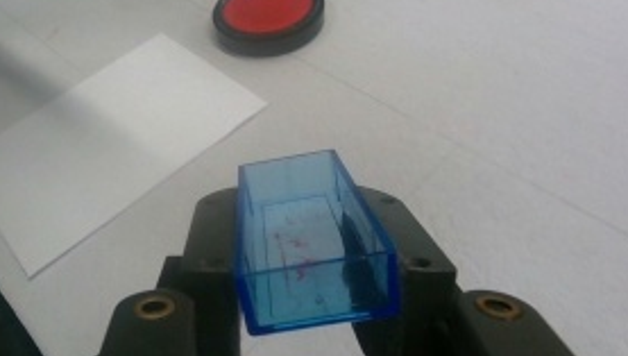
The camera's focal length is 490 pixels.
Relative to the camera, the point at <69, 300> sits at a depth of 7.9 inches.
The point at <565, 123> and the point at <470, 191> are 2.5 inches apart.
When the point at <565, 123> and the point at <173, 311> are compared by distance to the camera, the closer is the point at <173, 311>.
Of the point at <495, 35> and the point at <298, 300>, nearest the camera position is the point at <298, 300>.
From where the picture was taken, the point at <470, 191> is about 9.1 inches away.
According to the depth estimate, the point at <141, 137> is 10.2 inches from the camera.
